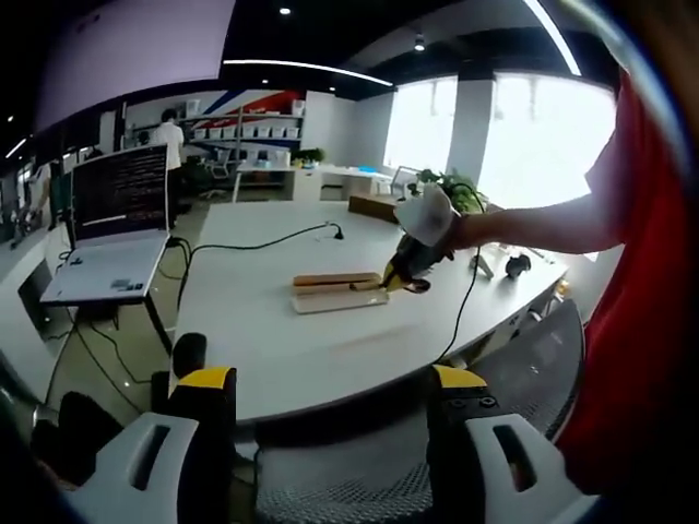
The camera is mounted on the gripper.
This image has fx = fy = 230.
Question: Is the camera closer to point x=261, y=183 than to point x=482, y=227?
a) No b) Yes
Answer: a

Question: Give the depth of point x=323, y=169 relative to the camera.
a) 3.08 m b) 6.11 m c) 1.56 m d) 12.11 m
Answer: a

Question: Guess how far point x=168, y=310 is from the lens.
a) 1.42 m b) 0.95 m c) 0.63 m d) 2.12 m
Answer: a

